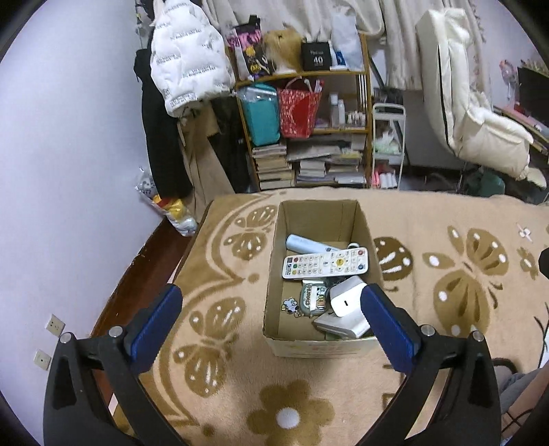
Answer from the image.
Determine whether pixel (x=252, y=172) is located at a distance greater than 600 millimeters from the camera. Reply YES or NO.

YES

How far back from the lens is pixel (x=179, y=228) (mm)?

about 1190 millimeters

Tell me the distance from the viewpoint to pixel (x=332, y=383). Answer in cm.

about 22.9 centimeters

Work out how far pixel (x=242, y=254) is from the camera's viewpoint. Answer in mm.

about 462 millimeters

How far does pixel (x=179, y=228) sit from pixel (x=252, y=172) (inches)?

about 21.6 inches

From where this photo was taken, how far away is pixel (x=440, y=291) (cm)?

about 28.9 centimeters

